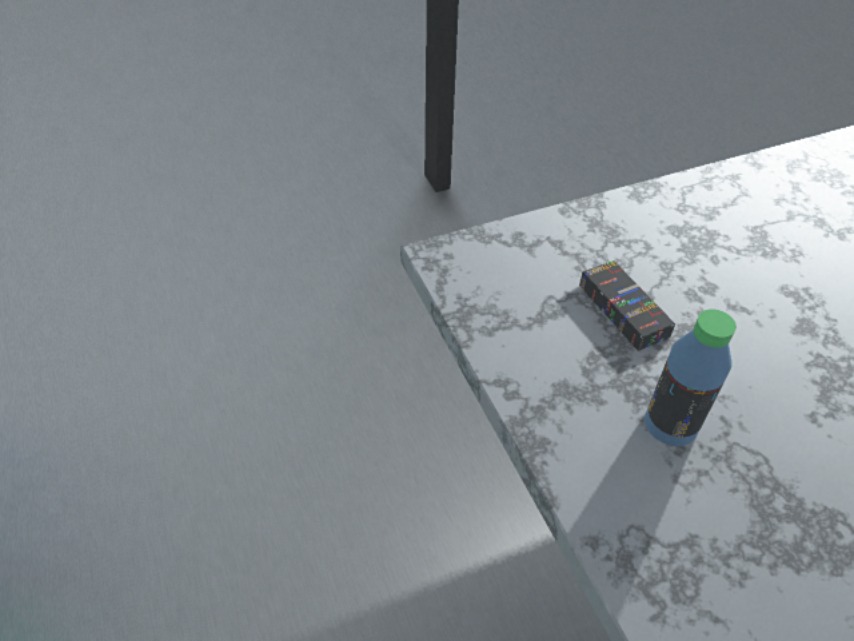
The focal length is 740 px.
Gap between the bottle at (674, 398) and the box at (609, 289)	2.5 inches
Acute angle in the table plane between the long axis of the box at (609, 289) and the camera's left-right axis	63 degrees
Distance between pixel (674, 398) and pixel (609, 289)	7.0 inches
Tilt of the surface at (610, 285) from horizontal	0 degrees
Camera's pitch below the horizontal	48 degrees
